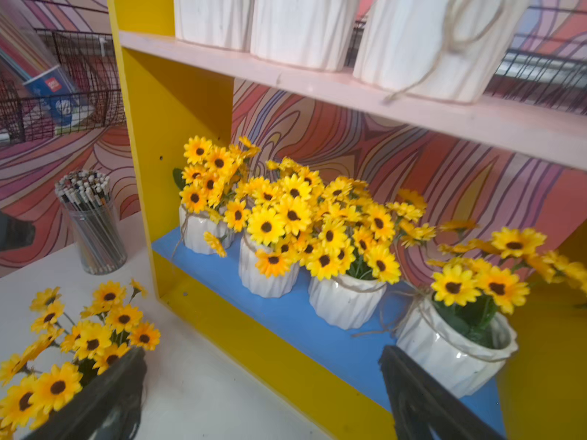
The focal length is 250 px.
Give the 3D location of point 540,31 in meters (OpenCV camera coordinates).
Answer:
(0.357, -0.256, 0.403)

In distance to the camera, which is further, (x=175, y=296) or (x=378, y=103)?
(x=175, y=296)

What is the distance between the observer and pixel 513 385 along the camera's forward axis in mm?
292

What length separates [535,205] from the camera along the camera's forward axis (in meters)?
0.488

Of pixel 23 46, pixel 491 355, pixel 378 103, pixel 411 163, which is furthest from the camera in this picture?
pixel 411 163

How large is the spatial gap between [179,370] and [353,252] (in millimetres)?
322

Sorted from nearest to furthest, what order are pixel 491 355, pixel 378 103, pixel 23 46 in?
pixel 378 103, pixel 491 355, pixel 23 46

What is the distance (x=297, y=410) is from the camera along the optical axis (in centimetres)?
37.7

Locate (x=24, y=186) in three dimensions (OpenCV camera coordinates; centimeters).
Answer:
(-53.6, -6.2, 43.4)

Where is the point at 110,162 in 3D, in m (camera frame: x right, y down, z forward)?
(-0.459, -0.133, 0.570)

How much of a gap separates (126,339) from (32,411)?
3.49 inches

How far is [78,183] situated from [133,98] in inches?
8.51

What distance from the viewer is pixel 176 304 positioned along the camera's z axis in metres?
0.447

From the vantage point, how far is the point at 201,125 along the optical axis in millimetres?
391

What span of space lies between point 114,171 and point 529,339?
80.5cm

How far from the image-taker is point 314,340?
0.320 m

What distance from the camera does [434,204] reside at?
0.555 metres

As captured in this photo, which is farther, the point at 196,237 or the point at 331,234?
the point at 196,237

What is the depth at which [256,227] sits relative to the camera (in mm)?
252

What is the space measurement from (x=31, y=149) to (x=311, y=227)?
22.11 inches

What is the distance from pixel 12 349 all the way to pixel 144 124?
15.08 inches

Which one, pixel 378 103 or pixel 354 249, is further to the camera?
pixel 354 249

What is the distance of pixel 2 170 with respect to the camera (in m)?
0.398
